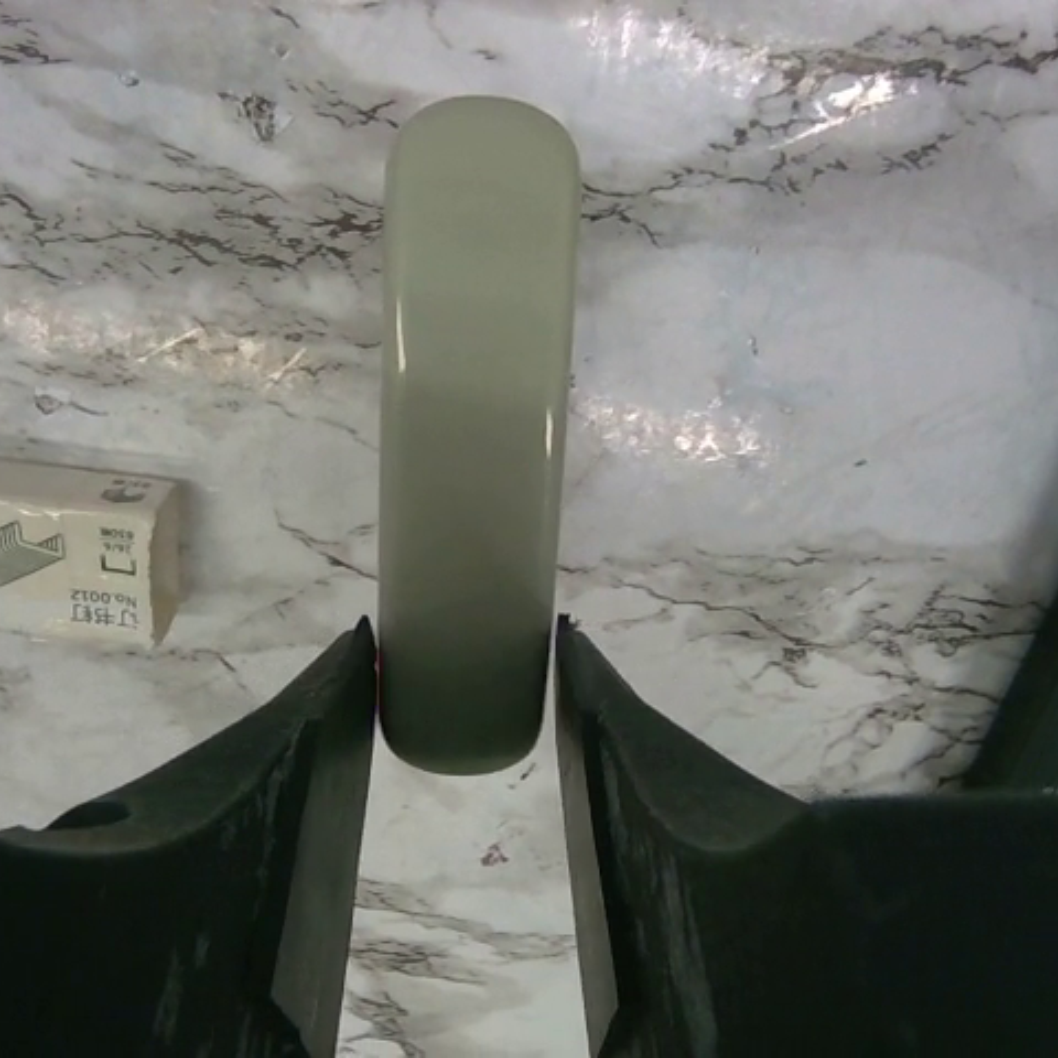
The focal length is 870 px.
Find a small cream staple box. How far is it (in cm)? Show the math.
Position in the image: (12, 545)
Endpoints: (10, 628), (31, 464)
Size in pixels = √((31 - 10)² + (628 - 464)²) = 165 px
Physical size ≈ 3.4 cm
Distance = focal length · physical size / size in pixels = 870 · 3.4 / 165 = 17.9 cm
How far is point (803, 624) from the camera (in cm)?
20.0
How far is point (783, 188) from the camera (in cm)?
15.5
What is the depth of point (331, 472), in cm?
17.8
